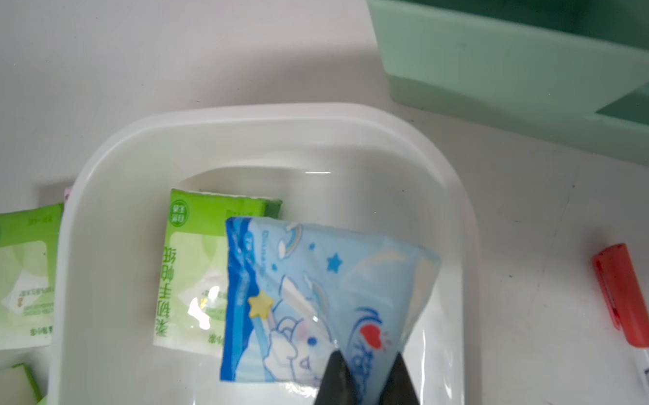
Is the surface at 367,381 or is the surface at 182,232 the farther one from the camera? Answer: The surface at 182,232 is further away.
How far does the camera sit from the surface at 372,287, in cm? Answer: The camera is 8.4 cm from the surface at 372,287.
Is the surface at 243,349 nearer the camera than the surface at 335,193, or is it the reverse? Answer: The nearer one is the surface at 243,349.
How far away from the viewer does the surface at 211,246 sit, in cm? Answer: That's 16.6 cm.
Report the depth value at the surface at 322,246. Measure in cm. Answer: 9.2 cm, roughly.
